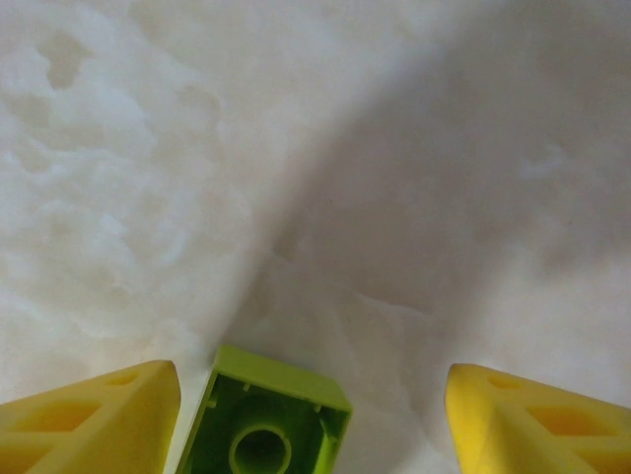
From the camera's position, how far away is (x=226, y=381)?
0.314 feet

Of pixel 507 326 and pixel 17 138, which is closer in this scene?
pixel 17 138

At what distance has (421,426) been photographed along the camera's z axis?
11.1cm

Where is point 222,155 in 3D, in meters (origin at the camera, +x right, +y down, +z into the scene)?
(-0.023, -0.022, 0.102)

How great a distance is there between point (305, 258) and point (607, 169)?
0.331 feet

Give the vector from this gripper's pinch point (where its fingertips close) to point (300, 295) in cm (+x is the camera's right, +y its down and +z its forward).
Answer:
(-0.3, -1.9, 1.2)

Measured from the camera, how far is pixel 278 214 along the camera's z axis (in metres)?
0.104

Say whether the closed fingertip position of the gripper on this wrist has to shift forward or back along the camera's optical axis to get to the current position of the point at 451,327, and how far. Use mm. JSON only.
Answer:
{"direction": "forward", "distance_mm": 19}

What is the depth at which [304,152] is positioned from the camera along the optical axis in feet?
0.347

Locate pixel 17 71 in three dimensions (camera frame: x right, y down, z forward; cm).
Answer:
(-7.2, -4.1, 9.4)

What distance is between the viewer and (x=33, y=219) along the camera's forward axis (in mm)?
95

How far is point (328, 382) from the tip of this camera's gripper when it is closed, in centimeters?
1.0

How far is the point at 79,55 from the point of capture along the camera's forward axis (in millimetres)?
96

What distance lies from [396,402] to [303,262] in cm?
4.8

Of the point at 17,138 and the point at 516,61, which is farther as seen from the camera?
the point at 516,61

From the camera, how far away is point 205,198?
0.101 m

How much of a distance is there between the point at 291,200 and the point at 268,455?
66 mm

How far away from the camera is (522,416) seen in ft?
0.216

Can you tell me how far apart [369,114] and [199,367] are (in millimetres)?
83

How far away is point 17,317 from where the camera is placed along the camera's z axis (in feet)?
0.308

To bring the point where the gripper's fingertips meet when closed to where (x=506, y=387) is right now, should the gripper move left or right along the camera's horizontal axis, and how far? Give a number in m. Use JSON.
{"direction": "right", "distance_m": 0.039}

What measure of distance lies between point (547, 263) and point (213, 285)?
100 mm

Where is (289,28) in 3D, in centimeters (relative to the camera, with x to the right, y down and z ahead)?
(-0.5, -5.8, 10.5)
